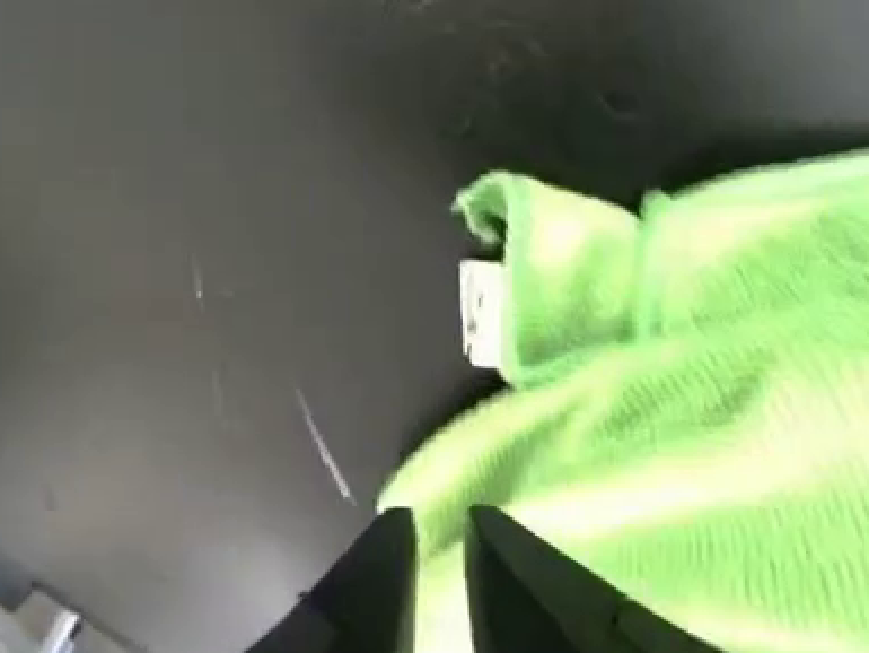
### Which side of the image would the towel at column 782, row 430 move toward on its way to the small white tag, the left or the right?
left

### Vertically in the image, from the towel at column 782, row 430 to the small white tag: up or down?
up

